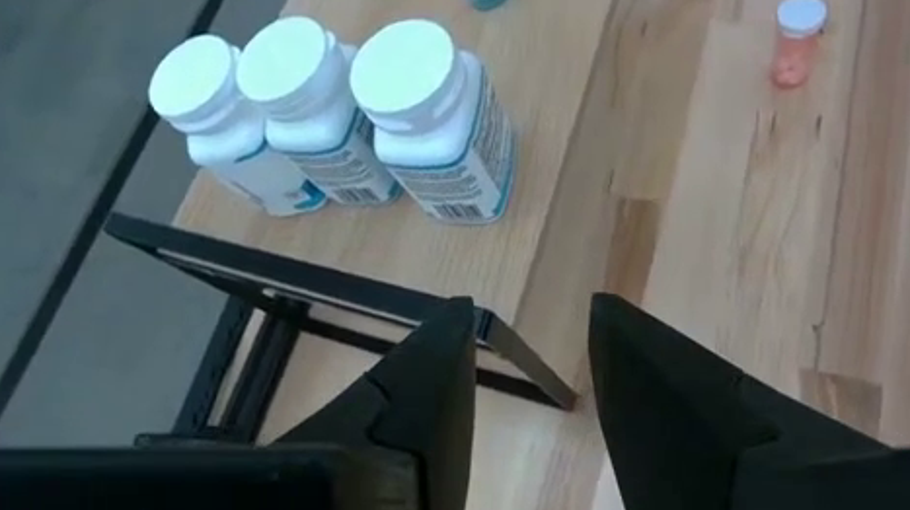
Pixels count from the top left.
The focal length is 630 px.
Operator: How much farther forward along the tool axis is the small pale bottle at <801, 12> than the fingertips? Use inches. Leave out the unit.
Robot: 11.5
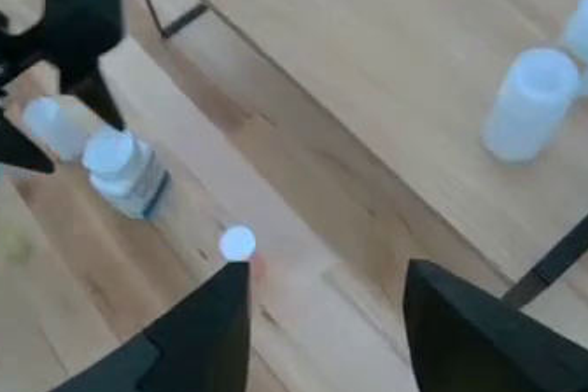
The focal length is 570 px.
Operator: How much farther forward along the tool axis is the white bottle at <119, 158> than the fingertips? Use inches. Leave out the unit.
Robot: 12.0
